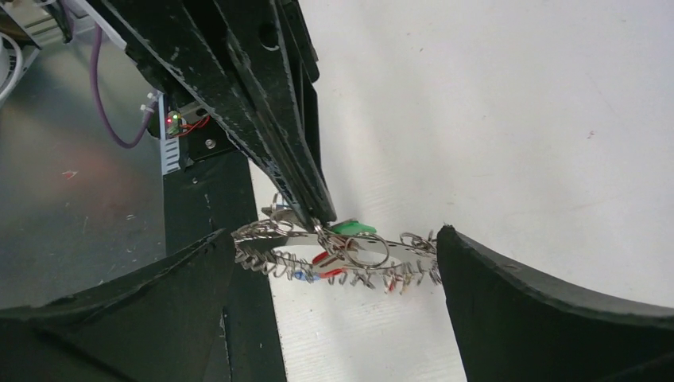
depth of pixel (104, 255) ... 451 millimeters.
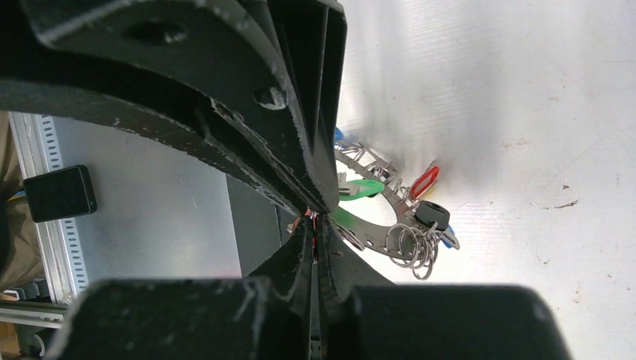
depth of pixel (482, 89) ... 296 millimeters.
